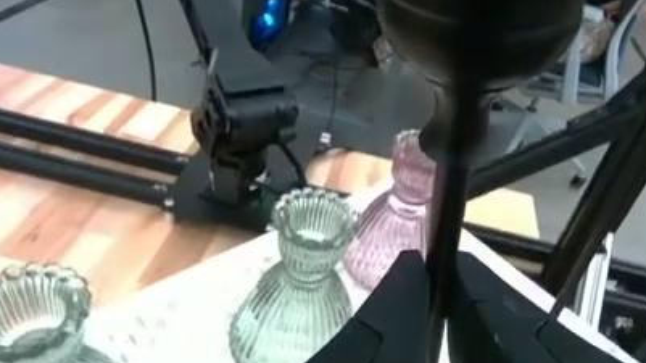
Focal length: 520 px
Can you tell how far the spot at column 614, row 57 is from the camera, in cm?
190.2 centimetres

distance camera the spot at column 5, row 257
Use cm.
51.6 centimetres

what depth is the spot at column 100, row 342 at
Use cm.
28.5 centimetres

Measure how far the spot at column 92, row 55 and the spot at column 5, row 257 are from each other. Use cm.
233.2 centimetres

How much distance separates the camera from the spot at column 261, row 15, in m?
2.218 metres

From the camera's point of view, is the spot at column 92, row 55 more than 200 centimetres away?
yes

